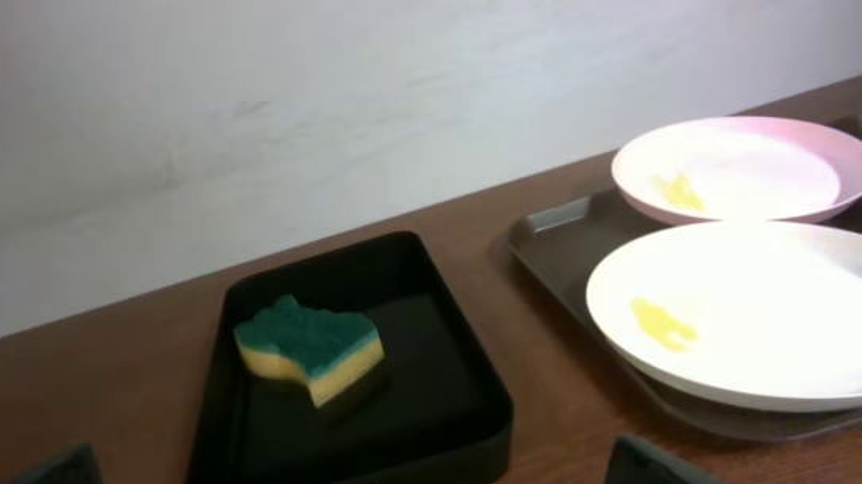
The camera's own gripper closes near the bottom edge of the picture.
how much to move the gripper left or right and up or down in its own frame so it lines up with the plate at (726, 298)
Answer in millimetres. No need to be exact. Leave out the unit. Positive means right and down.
254, 89
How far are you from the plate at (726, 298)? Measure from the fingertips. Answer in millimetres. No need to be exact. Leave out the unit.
360
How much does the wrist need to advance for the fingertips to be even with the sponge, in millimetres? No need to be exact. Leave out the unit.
259
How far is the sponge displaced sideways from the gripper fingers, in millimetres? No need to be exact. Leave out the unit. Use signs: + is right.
-36
